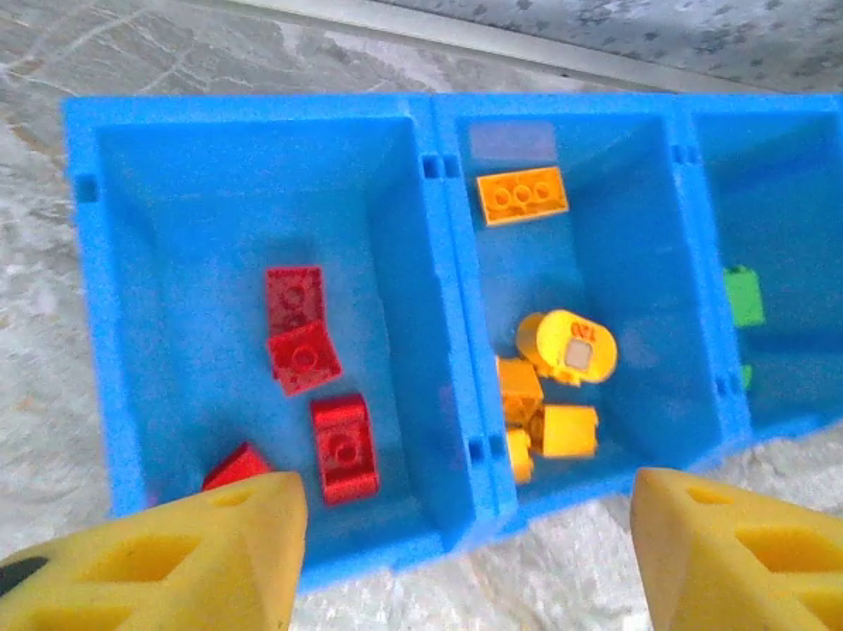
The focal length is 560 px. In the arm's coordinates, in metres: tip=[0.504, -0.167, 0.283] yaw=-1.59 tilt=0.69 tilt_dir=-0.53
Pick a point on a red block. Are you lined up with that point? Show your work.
Red block: at (346, 455)
Where the gripper would land if lowered vertically: (310, 410)
Gap right in the image ~ 0.022 m
Gap up in the image ~ -0.027 m
Image right, in the arm's axes = (cos(yaw), sin(yaw)) = (cos(-1.59), sin(-1.59)) = (-0.019, -1.000)
Image up, in the arm's axes = (-sin(yaw), cos(yaw)) = (1.000, -0.019)
Move = gap right * image right + gap up * image up = 0.022 * (-0.019, -1.000) + (-0.027) * (1.000, -0.019) = (-0.027, -0.021) m
Target = tip + move = (0.504, -0.167) + (-0.027, -0.021) = (0.477, -0.188) m
Distance to move = sqrt((-0.027)**2 + (-0.021)**2) = 0.034 m
Lined up (within 0.02 m)? 0.034 >= 0.02, so no
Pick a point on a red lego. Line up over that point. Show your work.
Red lego: at (302, 355)
Where the gripper would land if lowered vertically: (310, 410)
Gap right in the image ~ -0.008 m
Gap up in the image ~ 0.031 m
Image right, in the arm's axes = (cos(yaw), sin(yaw)) = (cos(-1.59), sin(-1.59)) = (-0.019, -1.000)
Image up, in the arm's axes = (-sin(yaw), cos(yaw)) = (1.000, -0.019)
Move = gap right * image right + gap up * image up = -0.008 * (-0.019, -1.000) + 0.031 * (1.000, -0.019) = (0.031, 0.007) m
Target = tip + move = (0.504, -0.167) + (0.031, 0.007) = (0.535, -0.160) m
Distance to move = sqrt(0.031**2 + 0.007**2) = 0.032 m
Lined up to begin with (within 0.02 m)? 0.032 >= 0.02, so no
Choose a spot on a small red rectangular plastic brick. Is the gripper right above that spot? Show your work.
Small red rectangular plastic brick: at (297, 299)
Where the gripper would land if lowered vertically: (310, 410)
Gap right in the image ~ -0.010 m
Gap up in the image ~ 0.063 m
Image right, in the arm's axes = (cos(yaw), sin(yaw)) = (cos(-1.59), sin(-1.59)) = (-0.019, -1.000)
Image up, in the arm's axes = (-sin(yaw), cos(yaw)) = (1.000, -0.019)
Move = gap right * image right + gap up * image up = -0.010 * (-0.019, -1.000) + 0.063 * (1.000, -0.019) = (0.063, 0.009) m
Target = tip + move = (0.504, -0.167) + (0.063, 0.009) = (0.567, -0.158) m
Distance to move = sqrt(0.063**2 + 0.009**2) = 0.064 m
Lined up (within 0.02 m)? 0.064 >= 0.02, so no
